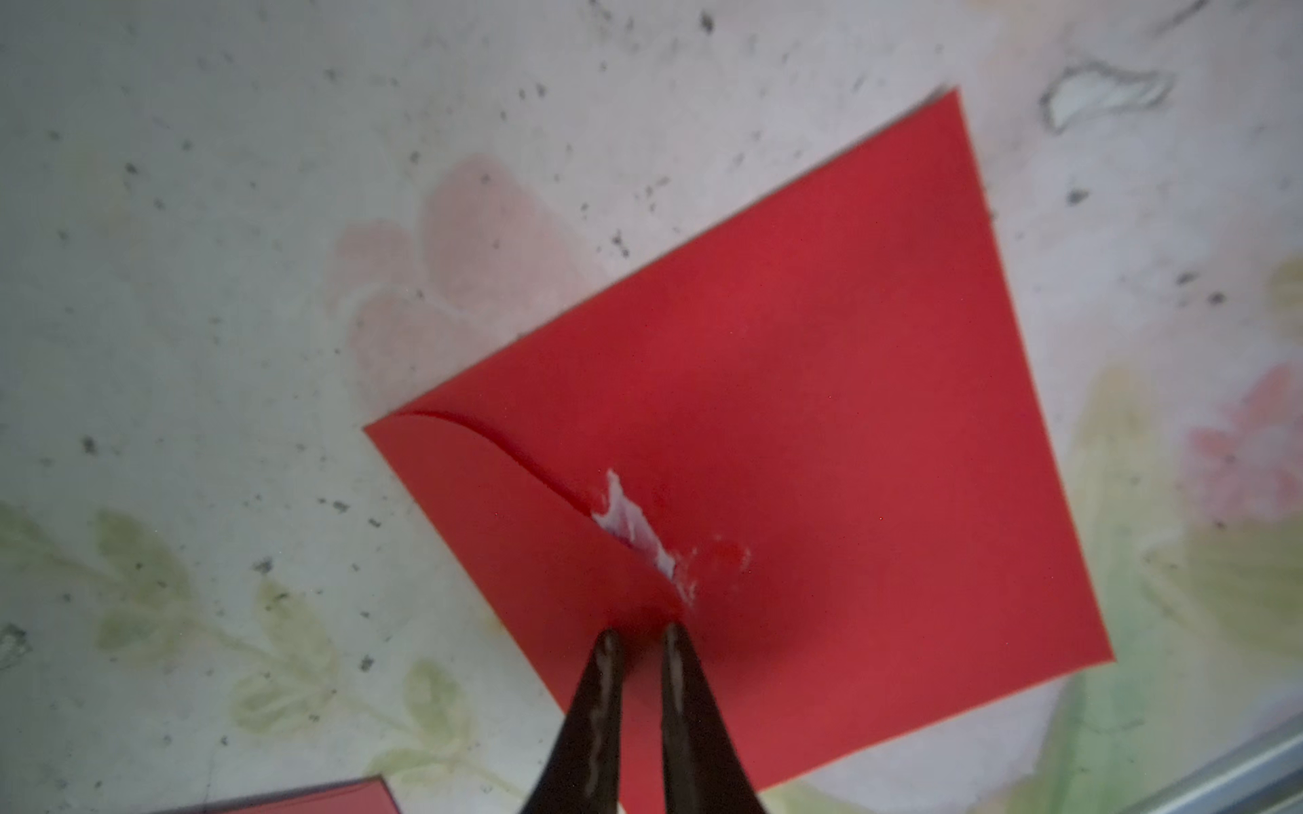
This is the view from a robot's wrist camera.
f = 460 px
Grasp planning: width of the red envelope near 794,382? -> 11.0 cm wide.
